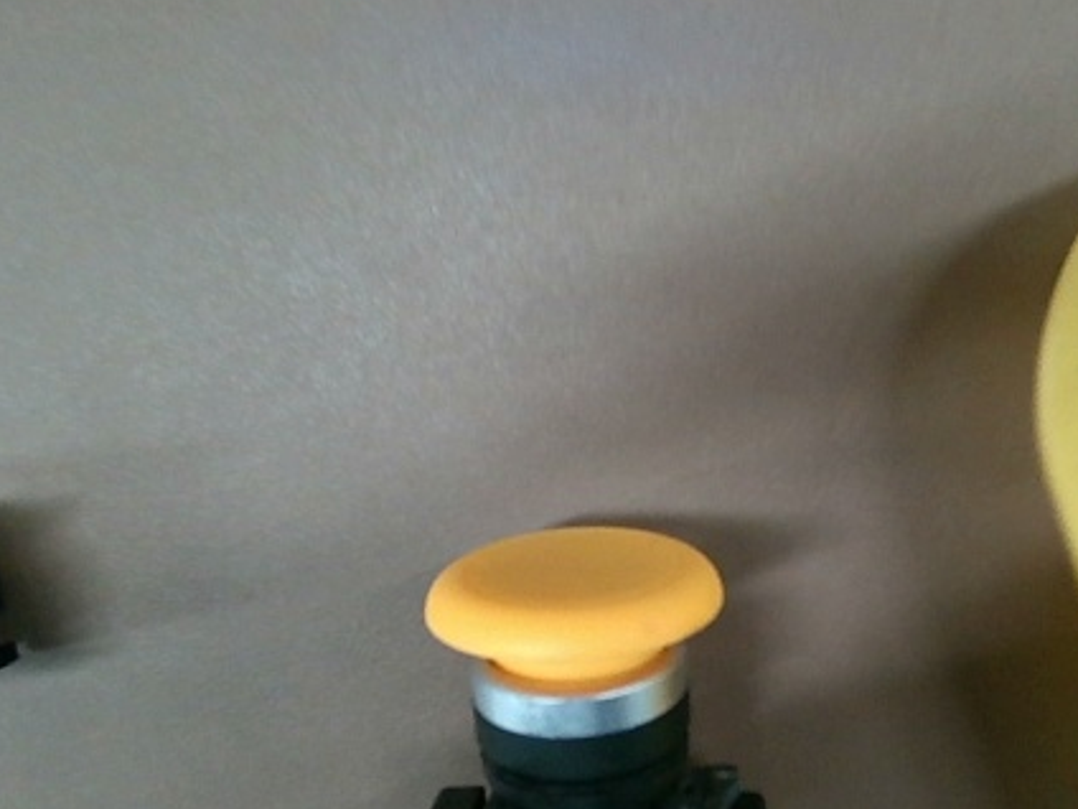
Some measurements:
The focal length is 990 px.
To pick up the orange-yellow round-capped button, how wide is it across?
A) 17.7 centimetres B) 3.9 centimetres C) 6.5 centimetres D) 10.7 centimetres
B)
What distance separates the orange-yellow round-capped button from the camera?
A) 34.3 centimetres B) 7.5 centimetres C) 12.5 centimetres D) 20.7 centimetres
C)
